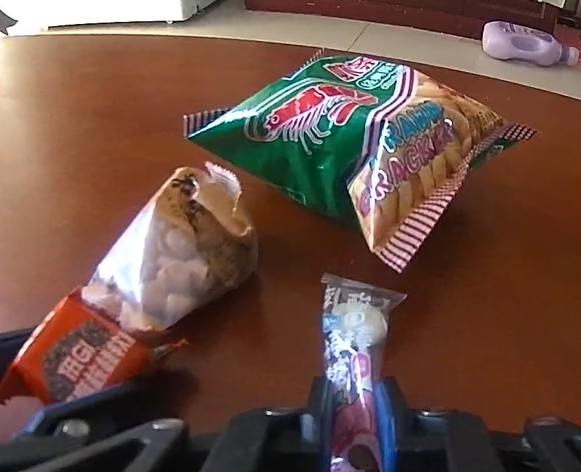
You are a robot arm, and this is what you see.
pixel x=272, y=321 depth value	202 millimeters
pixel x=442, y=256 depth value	223 millimeters
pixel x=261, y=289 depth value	216 millimeters
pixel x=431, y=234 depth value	234 millimeters
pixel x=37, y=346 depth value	155 millimeters
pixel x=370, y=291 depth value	188 millimeters
